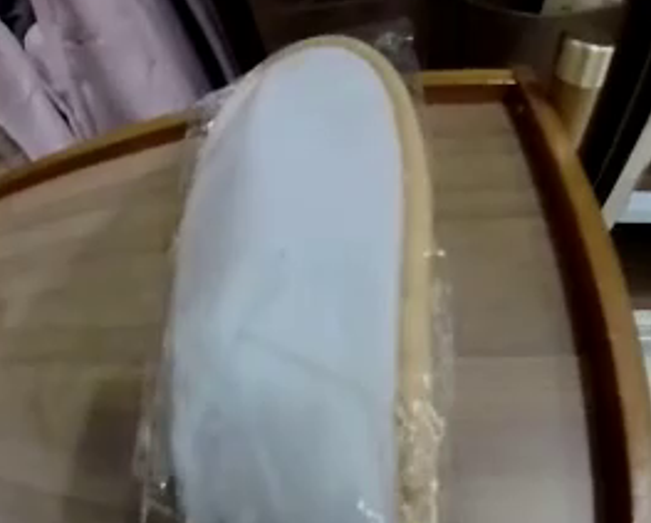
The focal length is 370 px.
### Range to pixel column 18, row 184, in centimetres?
Pixel column 18, row 184 is at a depth of 27.4 centimetres.

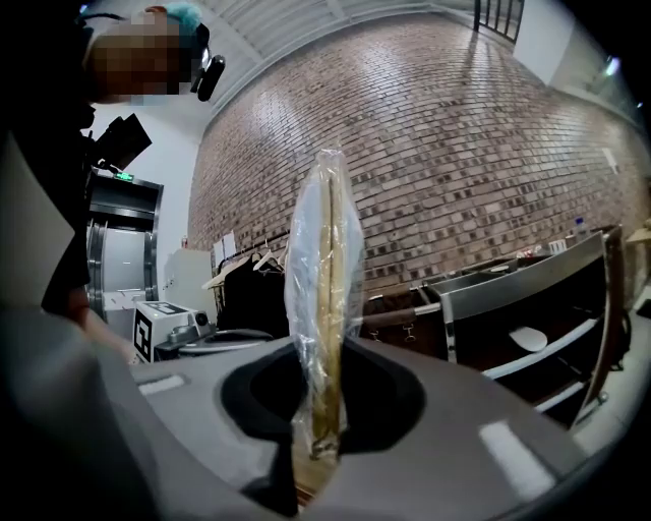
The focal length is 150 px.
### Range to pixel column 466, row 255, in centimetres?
Pixel column 466, row 255 is at a depth of 67.5 centimetres.

